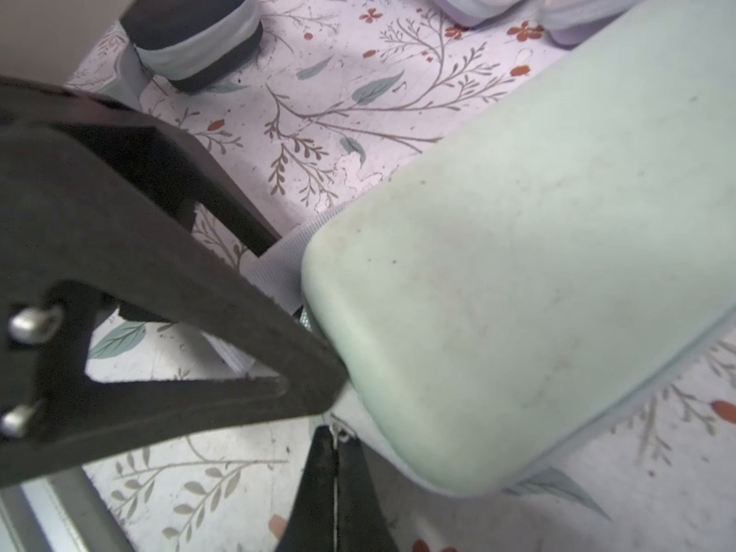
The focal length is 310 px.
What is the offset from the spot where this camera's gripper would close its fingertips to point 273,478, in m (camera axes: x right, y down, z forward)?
(-0.023, 0.016, 0.009)

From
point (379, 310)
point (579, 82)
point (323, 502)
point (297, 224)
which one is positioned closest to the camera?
point (323, 502)

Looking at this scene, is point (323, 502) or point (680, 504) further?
point (680, 504)

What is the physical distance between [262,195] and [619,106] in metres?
0.141

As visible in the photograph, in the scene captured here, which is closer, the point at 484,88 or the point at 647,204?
the point at 647,204

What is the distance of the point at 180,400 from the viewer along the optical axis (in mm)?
69

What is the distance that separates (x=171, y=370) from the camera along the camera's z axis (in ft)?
0.403

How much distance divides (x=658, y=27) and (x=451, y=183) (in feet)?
0.296

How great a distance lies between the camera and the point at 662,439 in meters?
0.100

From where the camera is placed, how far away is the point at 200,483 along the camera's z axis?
0.105 metres

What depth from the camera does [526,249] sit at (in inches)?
3.51

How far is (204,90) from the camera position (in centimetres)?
19.3

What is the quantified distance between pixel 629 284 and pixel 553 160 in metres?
0.038

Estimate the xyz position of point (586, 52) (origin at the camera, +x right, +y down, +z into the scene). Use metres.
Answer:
(0.075, -0.072, 0.114)

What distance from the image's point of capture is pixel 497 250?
0.089m

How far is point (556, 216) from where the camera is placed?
92 millimetres

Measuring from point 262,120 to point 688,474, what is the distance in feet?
0.713

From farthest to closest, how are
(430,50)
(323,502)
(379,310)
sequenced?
(430,50) > (379,310) > (323,502)

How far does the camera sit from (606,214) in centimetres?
9.2

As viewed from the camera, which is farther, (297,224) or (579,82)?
(297,224)

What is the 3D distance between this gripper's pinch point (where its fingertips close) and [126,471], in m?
0.086

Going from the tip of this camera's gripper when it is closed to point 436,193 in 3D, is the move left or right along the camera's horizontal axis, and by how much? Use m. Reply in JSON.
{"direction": "right", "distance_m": 0.031}

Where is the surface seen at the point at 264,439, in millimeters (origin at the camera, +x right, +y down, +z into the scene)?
(-38, 55, 109)

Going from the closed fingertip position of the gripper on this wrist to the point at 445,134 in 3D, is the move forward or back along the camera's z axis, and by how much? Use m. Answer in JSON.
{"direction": "forward", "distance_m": 0.058}

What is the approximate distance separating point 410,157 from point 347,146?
33mm

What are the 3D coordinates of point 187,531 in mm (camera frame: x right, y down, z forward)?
(-62, 81, 100)

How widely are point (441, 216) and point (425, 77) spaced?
0.114 metres
